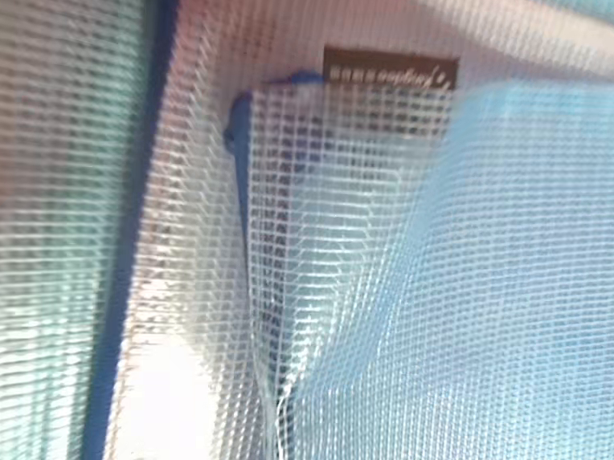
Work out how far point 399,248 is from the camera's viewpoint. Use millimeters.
Approx. 157 millimeters
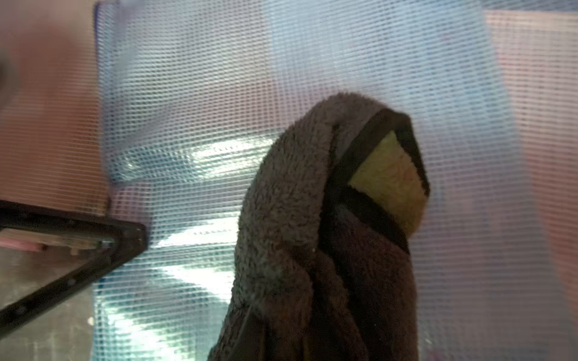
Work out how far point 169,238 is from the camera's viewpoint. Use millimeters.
Approx. 118 millimeters
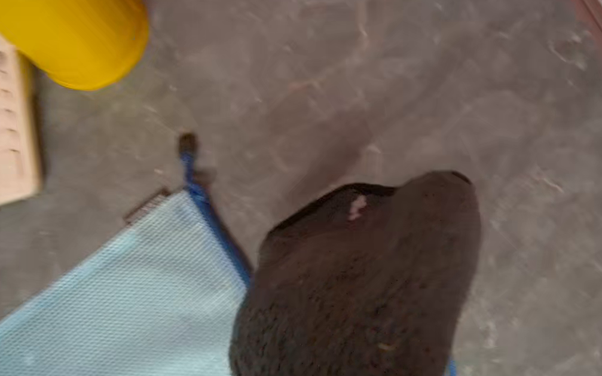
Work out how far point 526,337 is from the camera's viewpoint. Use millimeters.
Approx. 240 millimeters
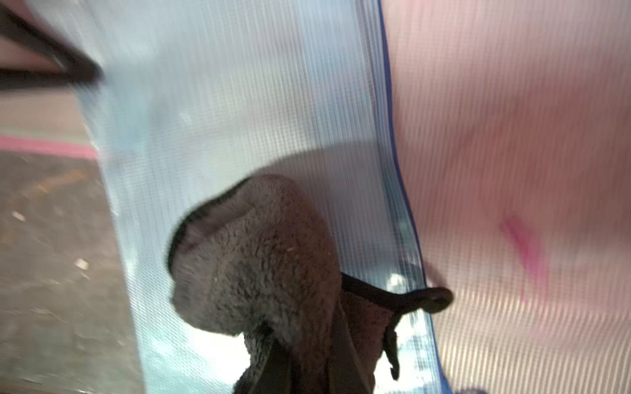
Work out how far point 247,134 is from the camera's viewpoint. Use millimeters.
Approx. 169 millimeters
